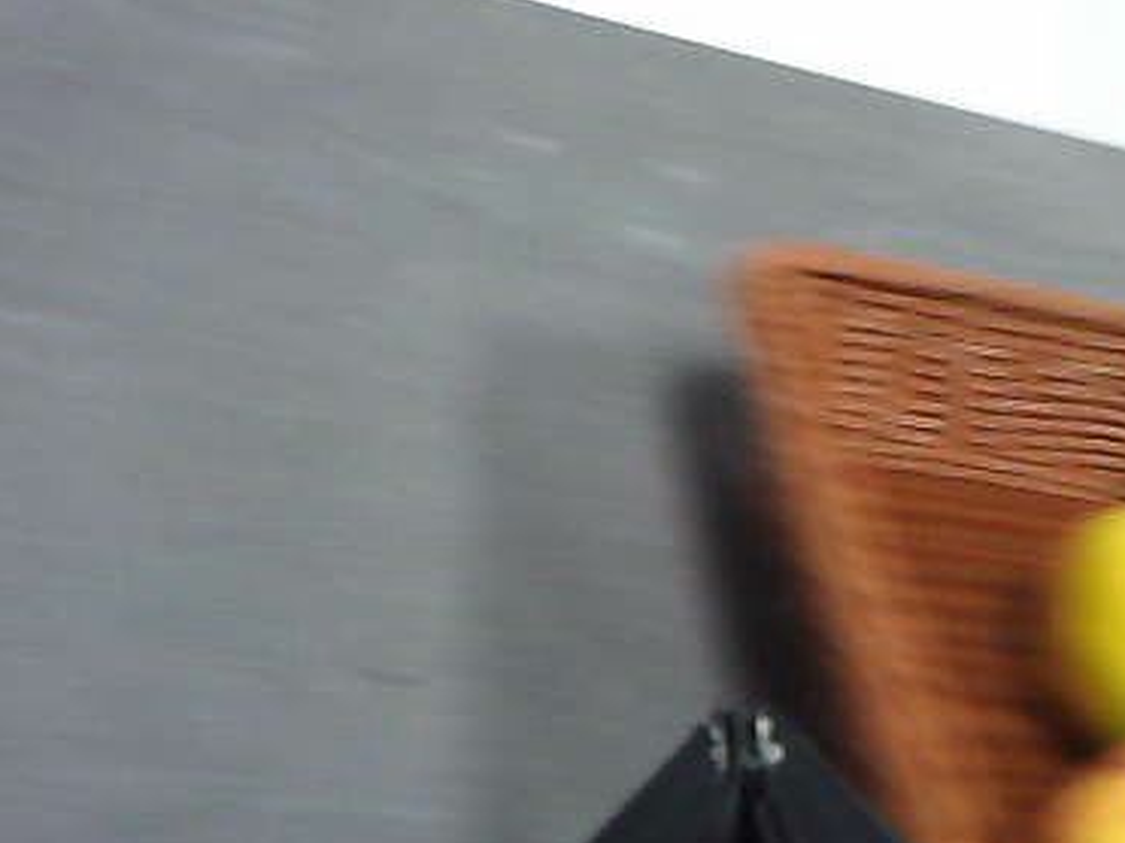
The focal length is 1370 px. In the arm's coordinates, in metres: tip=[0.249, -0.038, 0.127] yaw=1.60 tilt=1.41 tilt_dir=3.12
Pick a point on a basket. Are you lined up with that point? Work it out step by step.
Basket: pixel (965, 398)
Where the gripper would land, going straight down: below the image
Gap right in the image: about 0.096 m
Gap up in the image: about 0.270 m
Image right, in the arm's axes = (cos(yaw), sin(yaw)) = (cos(1.60), sin(1.60)) = (-0.029, 1.000)
Image up, in the arm's axes = (-sin(yaw), cos(yaw)) = (-1.000, -0.029)
Move = gap right * image right + gap up * image up = 0.096 * (-0.029, 1.000) + 0.270 * (-1.000, -0.029) = (-0.273, 0.088) m
Goal = tip + move = (0.249, -0.038) + (-0.273, 0.088) = (-0.024, 0.050) m
Distance to move = sqrt((-0.273)^2 + 0.088^2) = 0.287 m
Lined up (within 0.02 m)? 0.287 >= 0.02, so no
